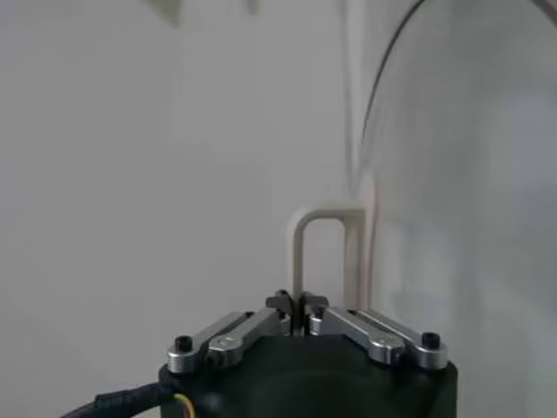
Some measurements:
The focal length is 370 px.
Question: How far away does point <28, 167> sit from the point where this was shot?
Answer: 0.588 m.

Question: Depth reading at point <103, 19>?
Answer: 0.552 m.

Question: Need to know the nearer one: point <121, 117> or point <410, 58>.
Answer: Point <410, 58>.

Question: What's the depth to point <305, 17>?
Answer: 0.553 m.

